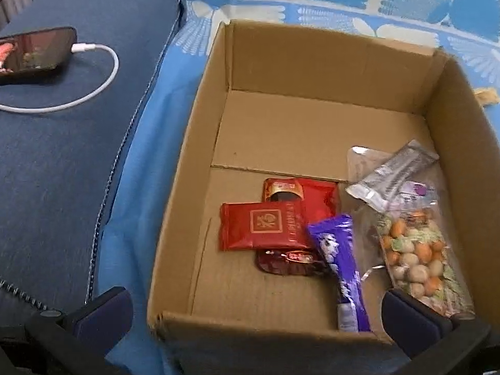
Let me know the depth of the cardboard box. (in centimetres) Return JSON.

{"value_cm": 47.1}

What is the longest dimension of the red-ended snack at (274, 224) (centimetres)? Return JSON.

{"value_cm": 7.6}

